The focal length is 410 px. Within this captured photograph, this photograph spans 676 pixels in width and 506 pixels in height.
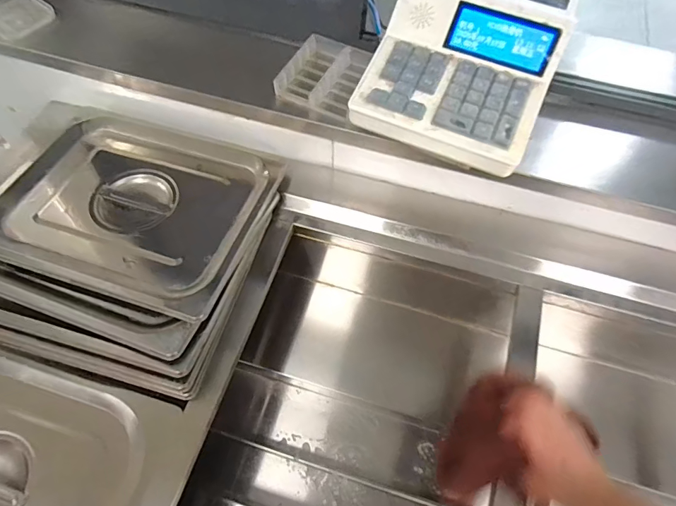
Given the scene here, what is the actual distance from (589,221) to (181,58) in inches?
25.53

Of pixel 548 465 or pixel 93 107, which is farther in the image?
pixel 93 107

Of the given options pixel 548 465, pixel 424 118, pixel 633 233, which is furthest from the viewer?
pixel 633 233

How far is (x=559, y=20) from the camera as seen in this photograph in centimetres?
46.8

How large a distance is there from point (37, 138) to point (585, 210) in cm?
91.9

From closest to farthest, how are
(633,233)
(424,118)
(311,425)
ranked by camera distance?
1. (424,118)
2. (633,233)
3. (311,425)

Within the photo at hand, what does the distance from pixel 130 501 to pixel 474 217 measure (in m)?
0.54

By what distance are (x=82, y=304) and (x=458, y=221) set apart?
1.618 feet

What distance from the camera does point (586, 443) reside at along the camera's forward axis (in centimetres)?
40.2

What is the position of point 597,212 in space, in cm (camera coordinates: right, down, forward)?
(33.4, -5.1, 53.7)

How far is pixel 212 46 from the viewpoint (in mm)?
686

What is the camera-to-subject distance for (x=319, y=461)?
60.4cm

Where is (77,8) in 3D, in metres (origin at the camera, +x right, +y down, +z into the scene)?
(-0.386, -0.359, 0.635)

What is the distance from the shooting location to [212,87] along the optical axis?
69.7cm

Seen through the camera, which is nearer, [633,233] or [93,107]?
[633,233]

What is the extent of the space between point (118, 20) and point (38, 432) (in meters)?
0.59

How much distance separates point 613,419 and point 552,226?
1.924 ft

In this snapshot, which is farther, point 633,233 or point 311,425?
point 311,425

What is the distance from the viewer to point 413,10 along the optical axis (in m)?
0.50

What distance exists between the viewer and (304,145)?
0.58 meters

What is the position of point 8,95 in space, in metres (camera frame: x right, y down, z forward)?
(-0.558, -0.264, 0.715)

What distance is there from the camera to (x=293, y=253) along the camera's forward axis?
81.0cm

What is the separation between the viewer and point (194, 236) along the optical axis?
96.7 cm
